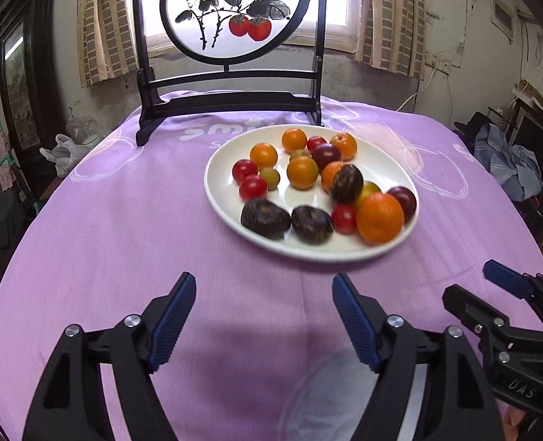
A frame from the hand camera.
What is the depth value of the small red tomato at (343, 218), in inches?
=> From where the picture was taken, the small red tomato at (343, 218) is about 8.2in away.
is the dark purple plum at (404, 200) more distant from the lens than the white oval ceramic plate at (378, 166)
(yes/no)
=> no
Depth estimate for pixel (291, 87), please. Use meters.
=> Pixel (291, 87) has a depth from the camera of 0.921m.
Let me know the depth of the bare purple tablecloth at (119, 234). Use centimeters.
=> In camera coordinates, the bare purple tablecloth at (119, 234) has a depth of 21.6cm.
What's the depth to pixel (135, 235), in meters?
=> Pixel (135, 235) has a depth from the camera of 0.216m.
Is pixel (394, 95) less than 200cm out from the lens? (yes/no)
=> yes
